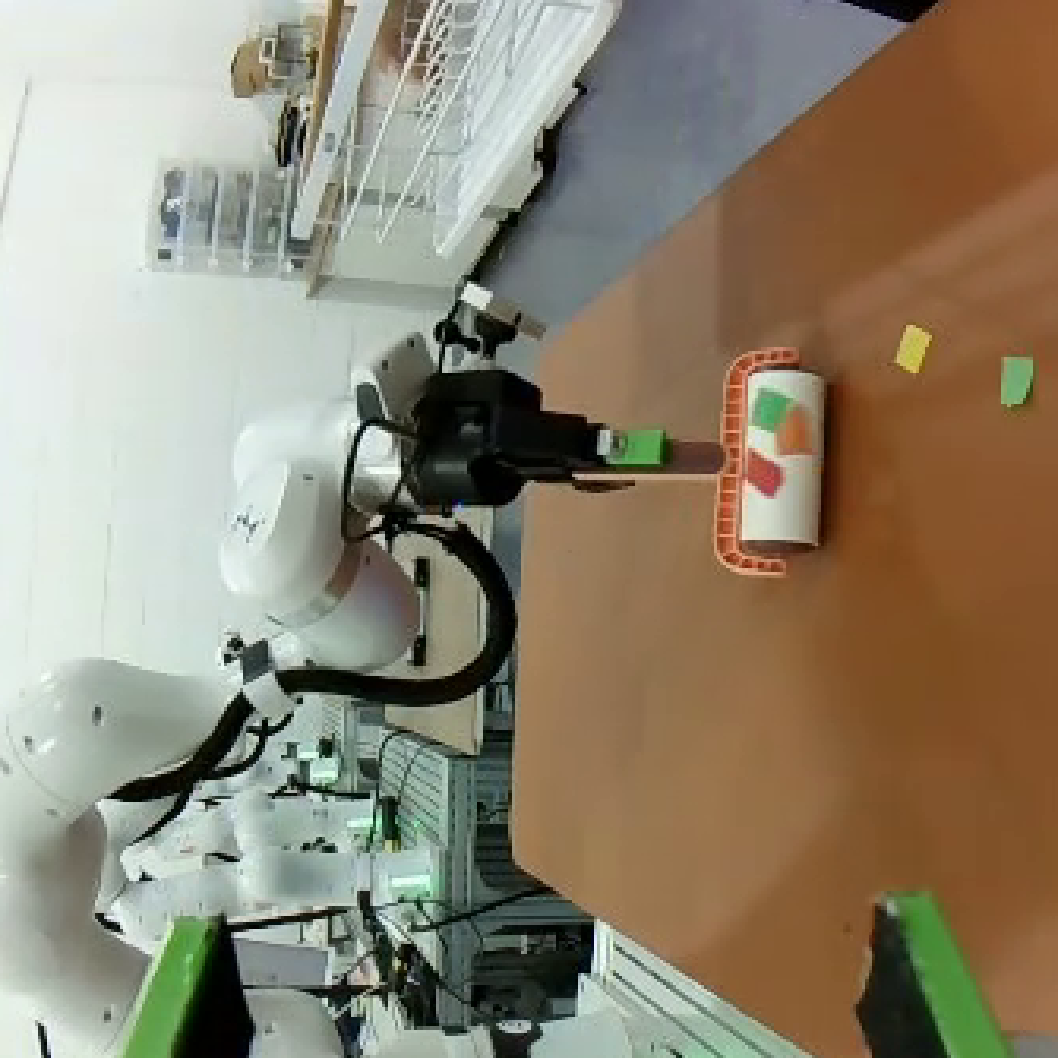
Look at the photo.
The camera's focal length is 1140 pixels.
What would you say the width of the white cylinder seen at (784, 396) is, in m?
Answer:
About 0.048 meters across.
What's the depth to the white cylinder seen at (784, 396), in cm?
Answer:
Around 65.8 centimeters.
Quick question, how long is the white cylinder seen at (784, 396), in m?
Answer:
0.110 meters end to end.
